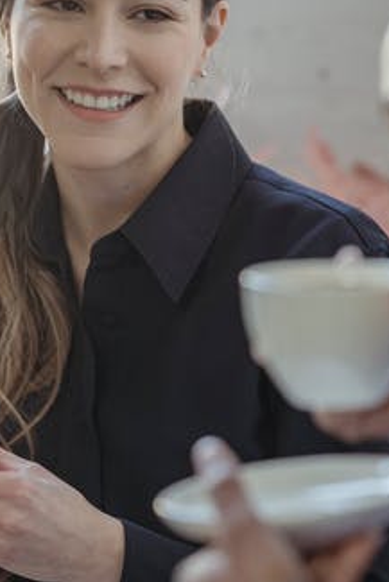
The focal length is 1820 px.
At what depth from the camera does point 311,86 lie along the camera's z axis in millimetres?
2596

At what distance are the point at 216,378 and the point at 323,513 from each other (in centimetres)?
71

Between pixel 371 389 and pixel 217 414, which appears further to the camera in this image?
pixel 217 414

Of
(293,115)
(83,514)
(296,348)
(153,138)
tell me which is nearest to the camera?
(296,348)

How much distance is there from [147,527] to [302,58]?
3.69 feet

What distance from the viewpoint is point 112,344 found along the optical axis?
1.65 m

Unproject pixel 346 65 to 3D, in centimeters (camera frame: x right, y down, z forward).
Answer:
(22, -32, 260)

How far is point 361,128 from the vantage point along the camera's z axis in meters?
2.60

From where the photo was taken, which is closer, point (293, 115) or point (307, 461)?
point (307, 461)

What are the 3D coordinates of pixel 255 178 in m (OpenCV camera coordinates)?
(0.06, -0.11, 1.72)

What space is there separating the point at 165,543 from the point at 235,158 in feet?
1.34

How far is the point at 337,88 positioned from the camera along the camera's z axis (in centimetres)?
260

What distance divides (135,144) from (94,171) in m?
0.06

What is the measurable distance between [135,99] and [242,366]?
0.27 m

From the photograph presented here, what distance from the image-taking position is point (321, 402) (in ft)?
3.21

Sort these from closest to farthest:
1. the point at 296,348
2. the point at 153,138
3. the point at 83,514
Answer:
the point at 296,348 → the point at 83,514 → the point at 153,138

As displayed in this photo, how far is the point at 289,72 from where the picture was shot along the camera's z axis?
259cm

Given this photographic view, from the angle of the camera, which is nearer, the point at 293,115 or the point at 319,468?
the point at 319,468

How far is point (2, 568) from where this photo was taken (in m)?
1.56

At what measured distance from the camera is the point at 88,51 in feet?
5.41

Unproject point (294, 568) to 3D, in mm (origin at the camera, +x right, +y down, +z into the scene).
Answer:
(49, 135, 879)

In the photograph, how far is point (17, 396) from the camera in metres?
1.67

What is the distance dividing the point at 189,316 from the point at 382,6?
3.64 feet
